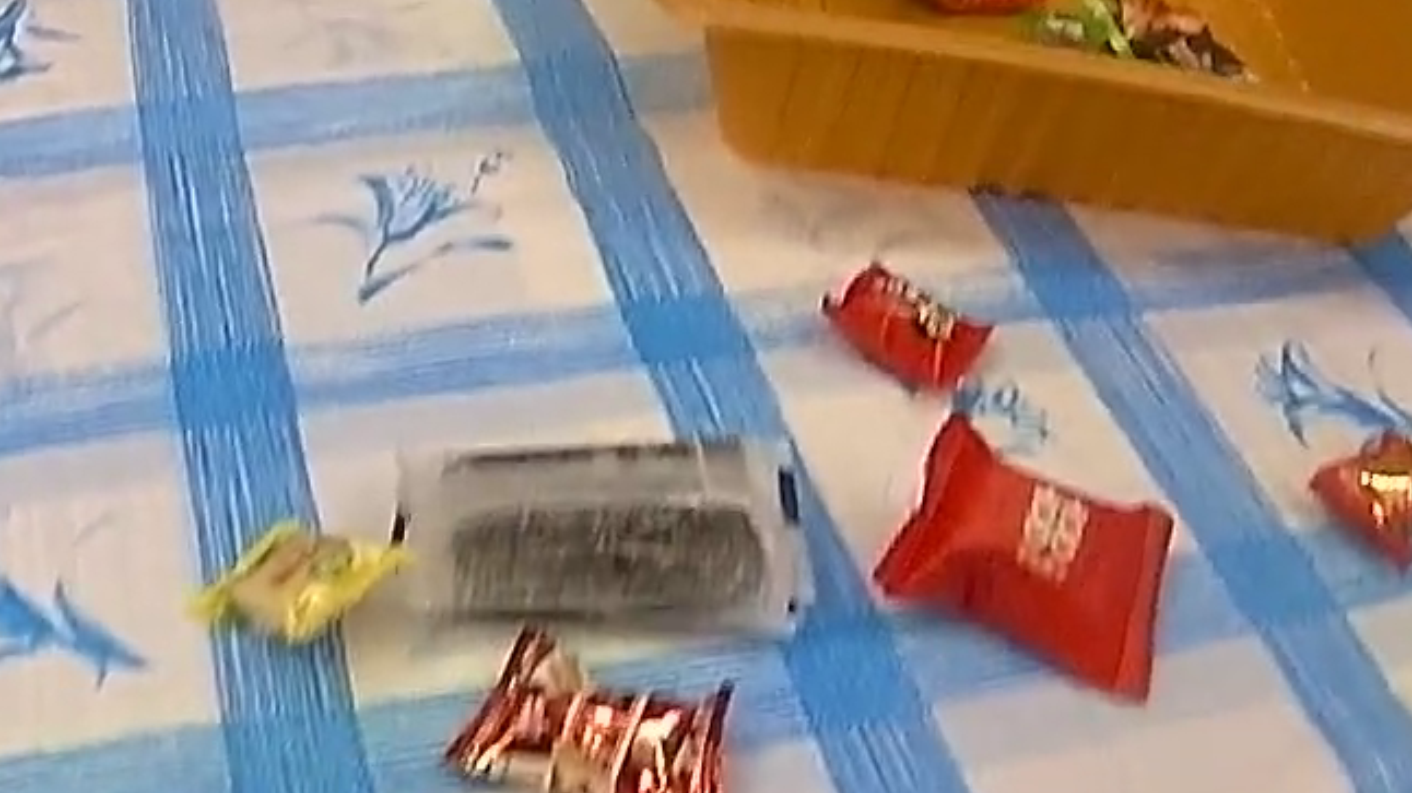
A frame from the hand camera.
> If the frame were rotated by two half-turns, where would the yellow candy at (302, 580) sit relative to the larger red pillow packet at (1026, 547), left or right?
Left.
> Is a rightward move in the image the correct choice for getting from the yellow candy at (302, 580) to the small red candy at (903, 324)?
Yes.
